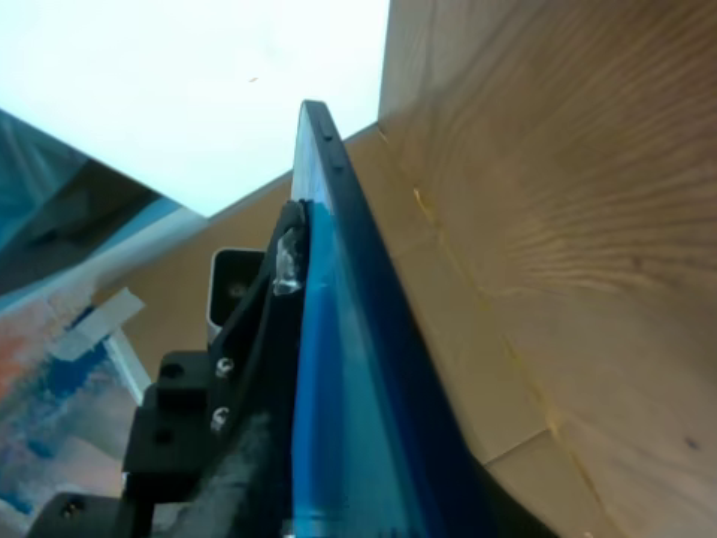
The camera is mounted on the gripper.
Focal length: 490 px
Measured from the camera, point (x=160, y=205) is 841 mm away.
In this image, the depth of point (x=538, y=328) is roughly 636 mm.
Of point (x=557, y=209) and point (x=674, y=32), the lower depth value goes to point (x=674, y=32).
The photo places point (x=289, y=250) at a depth of 118 mm.
From the viewpoint of this photo, point (x=483, y=44) is 383 mm away.
Point (x=520, y=51) lies at roughly 343 mm from the camera.
Measured point to point, point (x=538, y=328) and point (x=520, y=51) are 388 mm apart.
